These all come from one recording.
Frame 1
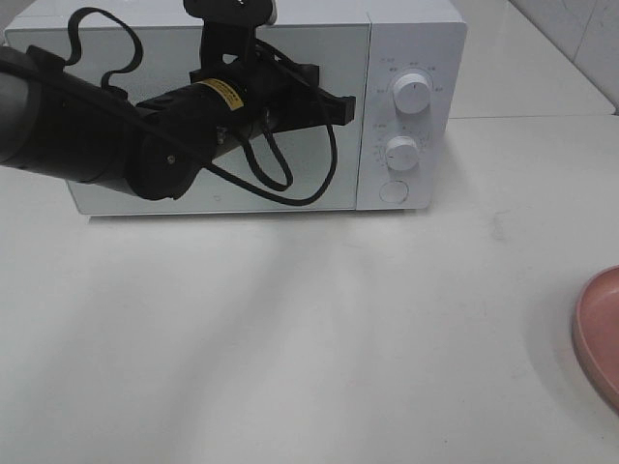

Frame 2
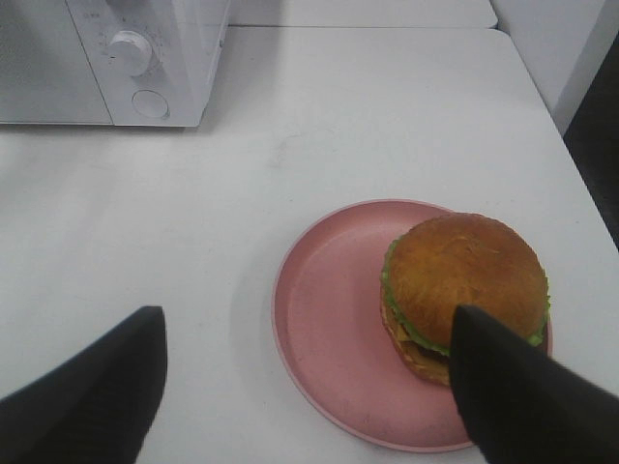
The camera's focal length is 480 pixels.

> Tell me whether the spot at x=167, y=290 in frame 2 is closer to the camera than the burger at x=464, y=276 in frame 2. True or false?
False
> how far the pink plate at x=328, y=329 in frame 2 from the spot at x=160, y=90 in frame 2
290 millimetres
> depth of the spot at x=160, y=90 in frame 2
486 millimetres
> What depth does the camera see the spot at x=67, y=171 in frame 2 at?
499 millimetres
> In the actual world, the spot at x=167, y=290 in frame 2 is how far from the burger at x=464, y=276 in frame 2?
242 millimetres
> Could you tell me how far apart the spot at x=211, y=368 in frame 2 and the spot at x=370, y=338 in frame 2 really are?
123 millimetres
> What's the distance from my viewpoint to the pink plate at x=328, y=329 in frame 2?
377 millimetres
